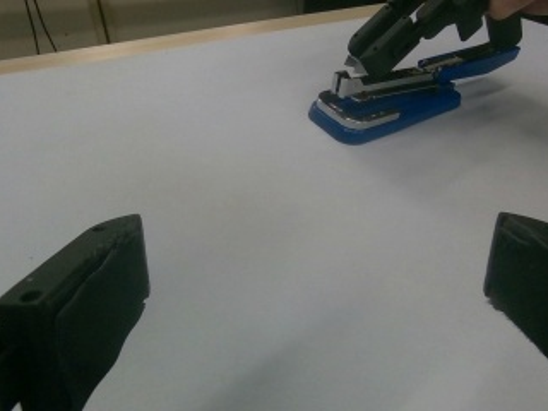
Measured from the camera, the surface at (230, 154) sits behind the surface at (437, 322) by 8.5 cm.
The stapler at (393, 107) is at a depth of 28.3 cm.
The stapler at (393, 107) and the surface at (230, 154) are 13.1 cm apart.
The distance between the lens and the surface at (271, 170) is 24.3 cm.
